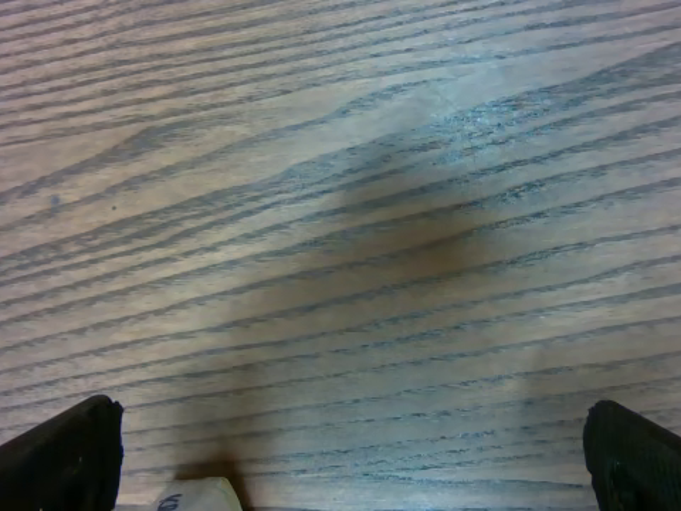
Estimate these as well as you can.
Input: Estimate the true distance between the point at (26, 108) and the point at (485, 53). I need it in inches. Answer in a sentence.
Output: The distance is about 5.8 inches.
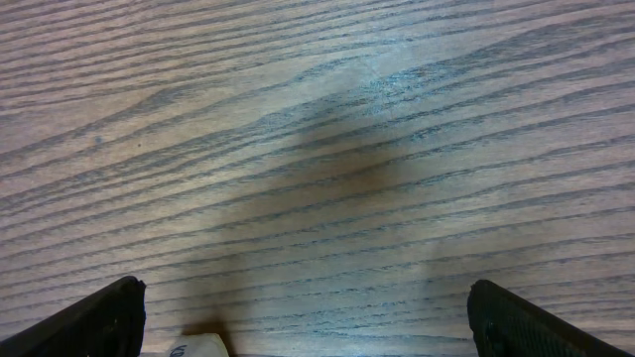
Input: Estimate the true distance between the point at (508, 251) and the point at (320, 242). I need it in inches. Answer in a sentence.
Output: The distance is about 3.1 inches.
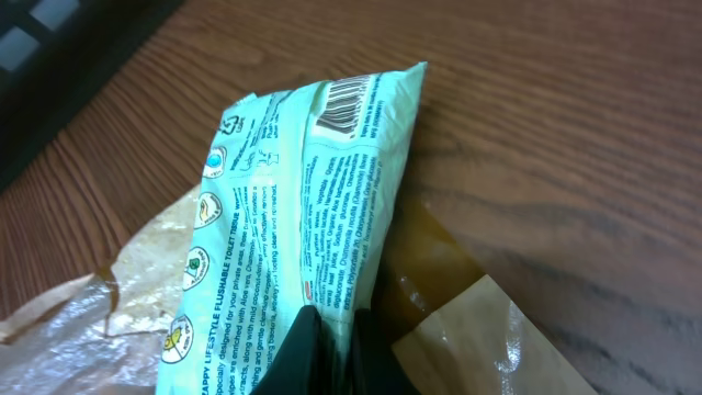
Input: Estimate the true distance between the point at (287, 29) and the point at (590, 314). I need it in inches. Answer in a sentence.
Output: The distance is about 7.9 inches.
